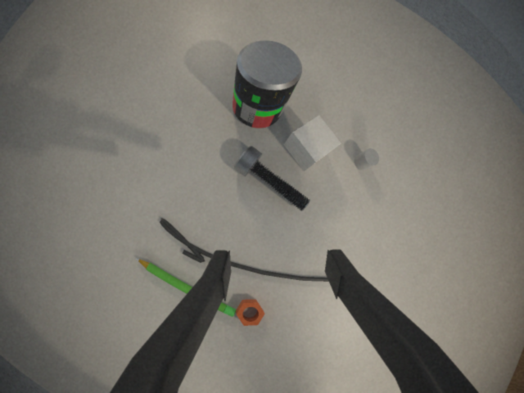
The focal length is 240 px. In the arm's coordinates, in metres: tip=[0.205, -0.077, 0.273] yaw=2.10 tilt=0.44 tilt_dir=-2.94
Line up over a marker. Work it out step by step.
Marker: at (179, 284)
Going straight down, the gripper lands at: (246, 244)
Gap right in the picture ~ -0.087 m
Gap up in the picture ~ -0.053 m
Picture right, in the arm's axes = (cos(yaw), sin(yaw)) = (cos(2.10), sin(2.10)) = (-0.505, 0.863)
Picture up, in the arm's axes = (-sin(yaw), cos(yaw)) = (-0.863, -0.505)
Move = gap right * picture right + gap up * picture up = -0.087 * (-0.505, 0.863) + (-0.053) * (-0.863, -0.505) = (0.090, -0.048) m
Target = tip + move = (0.205, -0.077) + (0.090, -0.048) = (0.295, -0.125) m
Distance to move = sqrt(0.090**2 + (-0.048)**2) = 0.102 m
Lined up already (within 0.02 m)? 0.102 >= 0.02, so no
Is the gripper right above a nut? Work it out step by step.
Nut: at (253, 318)
Going straight down, the gripper lands at: (246, 244)
Gap right in the picture ~ 0.008 m
Gap up in the picture ~ -0.101 m
Picture right, in the arm's axes = (cos(yaw), sin(yaw)) = (cos(2.10), sin(2.10)) = (-0.505, 0.863)
Picture up, in the arm's axes = (-sin(yaw), cos(yaw)) = (-0.863, -0.505)
Move = gap right * picture right + gap up * picture up = 0.008 * (-0.505, 0.863) + (-0.101) * (-0.863, -0.505) = (0.083, 0.058) m
Target = tip + move = (0.205, -0.077) + (0.083, 0.058) = (0.288, -0.019) m
Distance to move = sqrt(0.083**2 + 0.058**2) = 0.101 m
Lined up (within 0.02 m)? 0.101 >= 0.02, so no
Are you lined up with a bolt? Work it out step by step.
Bolt: at (281, 187)
Going straight down, the gripper lands at: (246, 244)
Gap right in the picture ~ 0.042 m
Gap up in the picture ~ 0.073 m
Picture right, in the arm's axes = (cos(yaw), sin(yaw)) = (cos(2.10), sin(2.10)) = (-0.505, 0.863)
Picture up, in the arm's axes = (-sin(yaw), cos(yaw)) = (-0.863, -0.505)
Move = gap right * picture right + gap up * picture up = 0.042 * (-0.505, 0.863) + 0.073 * (-0.863, -0.505) = (-0.084, -0.001) m
Target = tip + move = (0.205, -0.077) + (-0.084, -0.001) = (0.121, -0.078) m
Distance to move = sqrt((-0.084)**2 + (-0.001)**2) = 0.084 m
Lined up (within 0.02 m)? 0.084 >= 0.02, so no
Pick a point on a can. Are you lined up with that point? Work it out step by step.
Can: at (264, 82)
Going straight down, the gripper lands at: (246, 244)
Gap right in the picture ~ 0.005 m
Gap up in the picture ~ 0.167 m
Picture right, in the arm's axes = (cos(yaw), sin(yaw)) = (cos(2.10), sin(2.10)) = (-0.505, 0.863)
Picture up, in the arm's axes = (-sin(yaw), cos(yaw)) = (-0.863, -0.505)
Move = gap right * picture right + gap up * picture up = 0.005 * (-0.505, 0.863) + 0.167 * (-0.863, -0.505) = (-0.147, -0.080) m
Target = tip + move = (0.205, -0.077) + (-0.147, -0.080) = (0.058, -0.157) m
Distance to move = sqrt((-0.147)**2 + (-0.080)**2) = 0.167 m
Lined up (within 0.02 m)? 0.167 >= 0.02, so no
